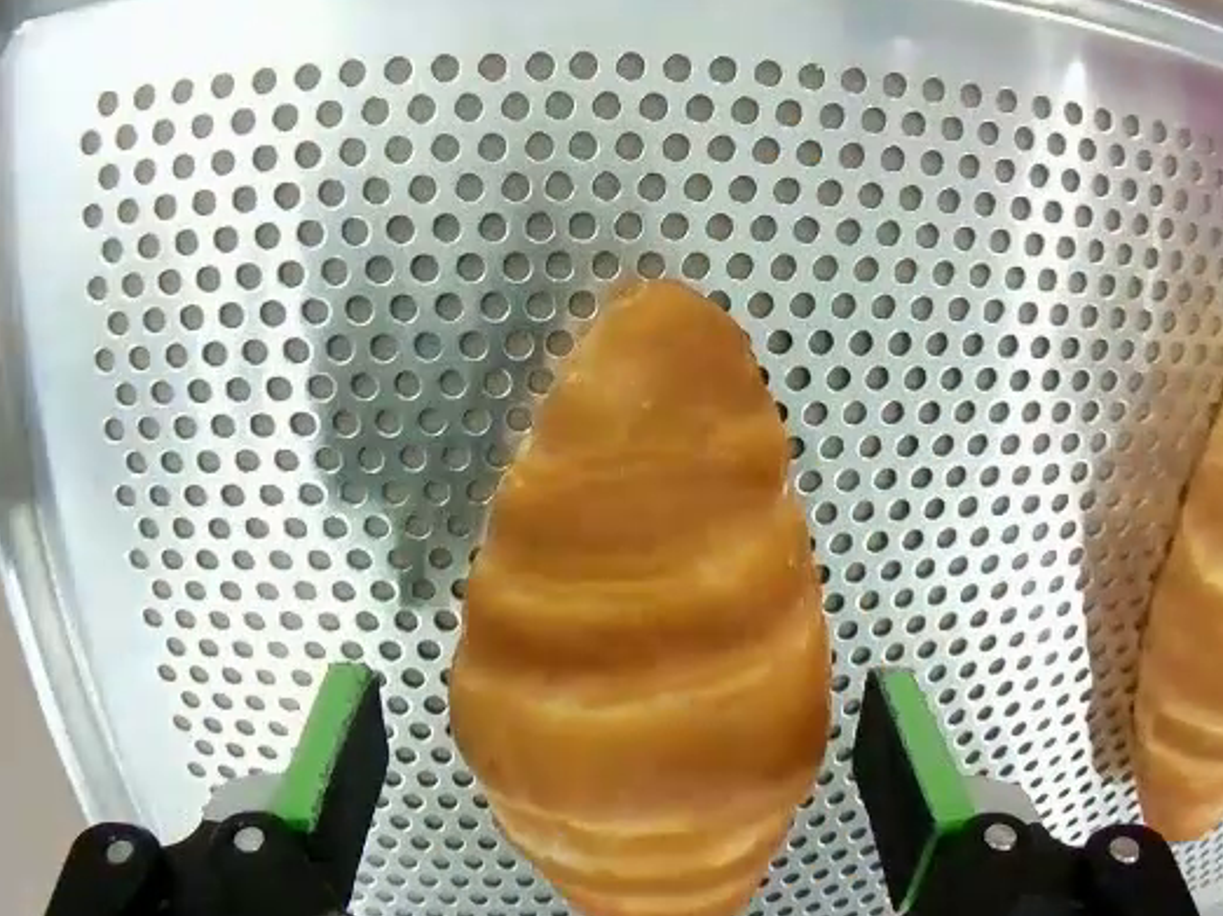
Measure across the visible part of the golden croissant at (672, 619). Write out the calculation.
Physical span: about 6.4 cm
Endpoints: (489, 528), (826, 697)
Span in the image = sqrt((826 - 489)^2 + (697 - 528)^2) = 377 px
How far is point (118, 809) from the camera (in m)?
0.174
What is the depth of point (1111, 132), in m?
0.147
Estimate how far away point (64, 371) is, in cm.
14.3
